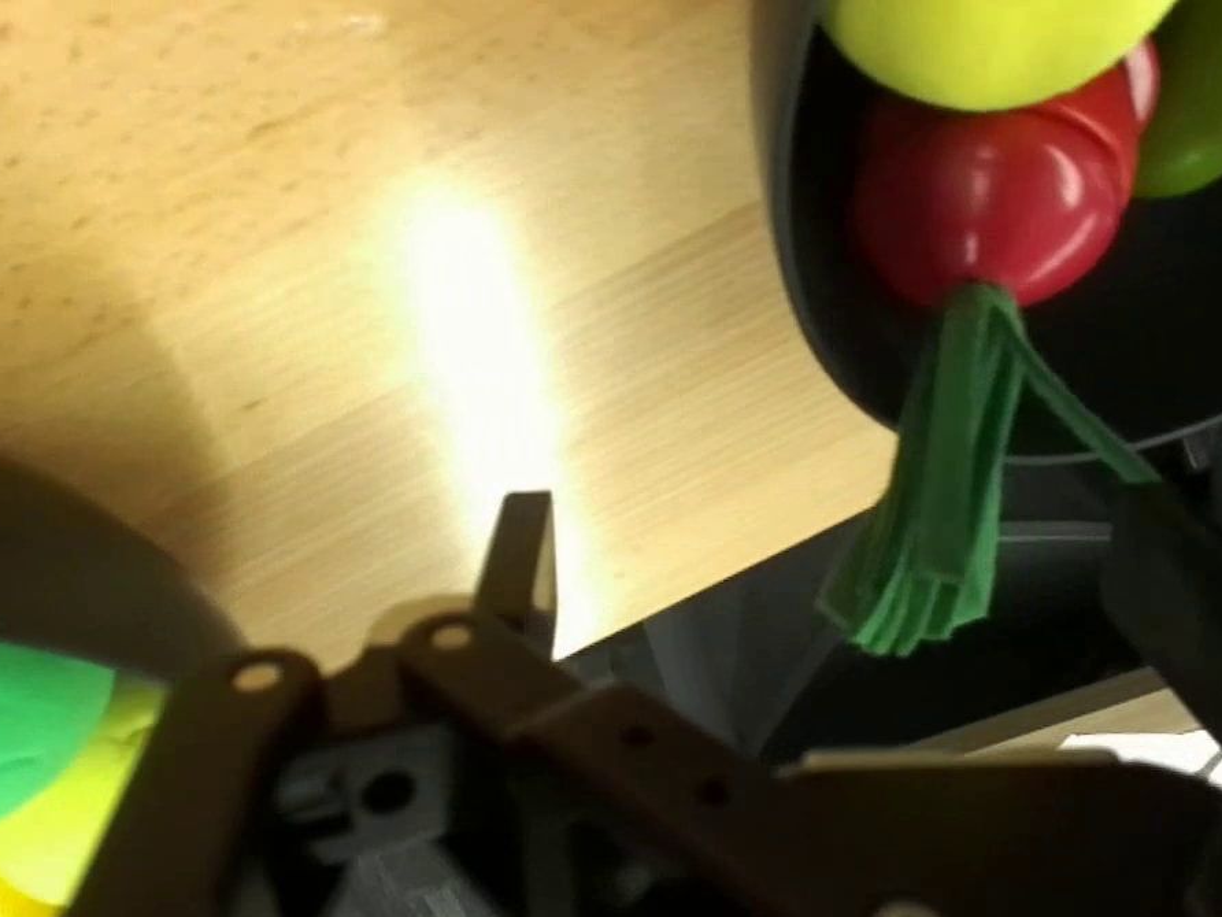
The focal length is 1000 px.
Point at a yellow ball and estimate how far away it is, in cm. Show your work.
Location: (962, 52)
Opposite edges: (845, 55), (1122, 55)
Span in pixels = 1122 - 845 = 277 px
True span ≈ 4.1 cm
Depth = focal length · true span / span in pixels = 1000 · 4.1 / 277 = 14.8 cm
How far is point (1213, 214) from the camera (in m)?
0.23
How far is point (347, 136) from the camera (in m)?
0.18
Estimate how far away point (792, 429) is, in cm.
27.8
